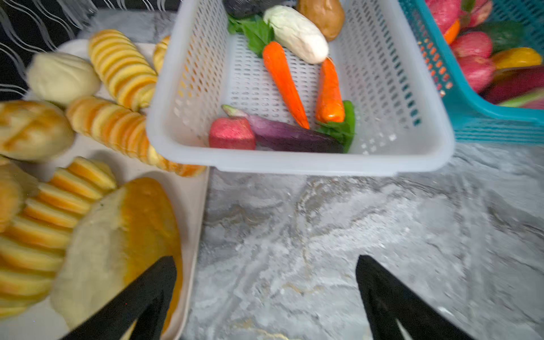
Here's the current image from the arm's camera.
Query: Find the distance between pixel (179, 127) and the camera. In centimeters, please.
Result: 17.7 centimeters.
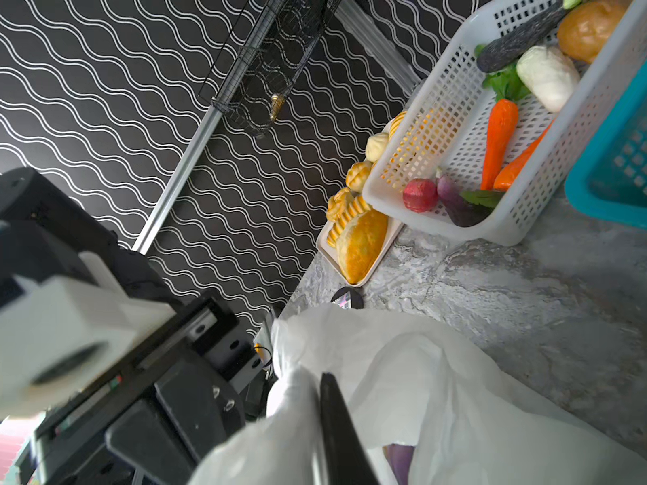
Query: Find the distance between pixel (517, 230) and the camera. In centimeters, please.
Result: 31.9 centimeters.
